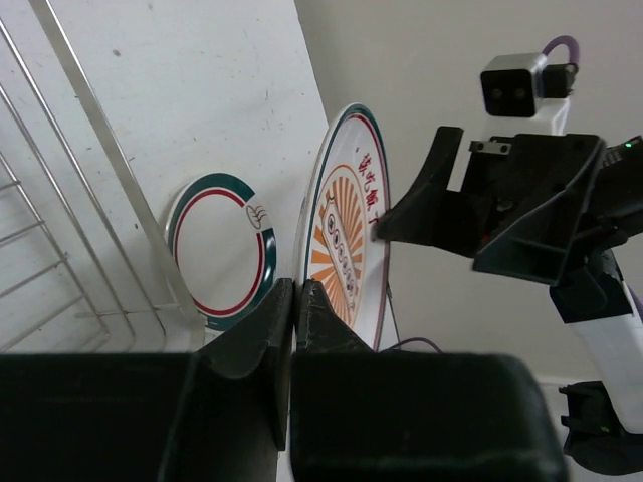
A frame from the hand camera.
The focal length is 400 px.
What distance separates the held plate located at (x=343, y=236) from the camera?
8.5 in
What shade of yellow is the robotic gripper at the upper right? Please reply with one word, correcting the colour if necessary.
Black
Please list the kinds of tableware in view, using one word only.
Plates
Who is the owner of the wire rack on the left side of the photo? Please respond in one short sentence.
The photo does not show who owns the wire rack.
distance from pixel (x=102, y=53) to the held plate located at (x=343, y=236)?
11.3 in
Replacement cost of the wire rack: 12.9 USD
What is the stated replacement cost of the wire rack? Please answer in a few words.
12.9 USD
